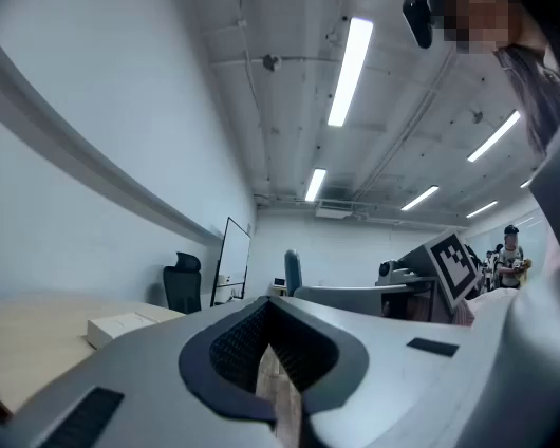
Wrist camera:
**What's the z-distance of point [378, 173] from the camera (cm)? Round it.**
I'd say 315 cm.

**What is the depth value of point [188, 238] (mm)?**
Somewhere near 1628 mm.

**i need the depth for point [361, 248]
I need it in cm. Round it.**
436 cm from the camera.

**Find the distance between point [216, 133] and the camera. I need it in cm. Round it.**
I'd say 168 cm.

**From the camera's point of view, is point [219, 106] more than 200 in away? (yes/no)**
No

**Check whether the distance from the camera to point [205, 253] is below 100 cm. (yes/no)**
No

